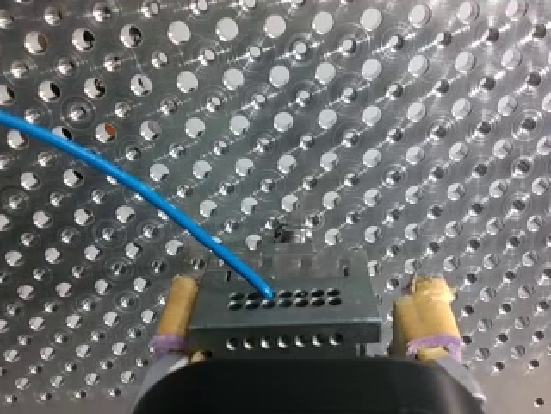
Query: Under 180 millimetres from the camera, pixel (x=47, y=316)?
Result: no
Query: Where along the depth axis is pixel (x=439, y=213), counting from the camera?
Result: Around 25.0 centimetres.
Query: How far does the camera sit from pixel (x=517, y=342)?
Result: It's about 27.9 centimetres away.
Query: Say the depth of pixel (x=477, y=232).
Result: 25.3 centimetres, roughly.
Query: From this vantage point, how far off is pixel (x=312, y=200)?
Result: Maybe 24.9 centimetres.
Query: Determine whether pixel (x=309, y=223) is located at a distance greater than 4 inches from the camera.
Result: yes
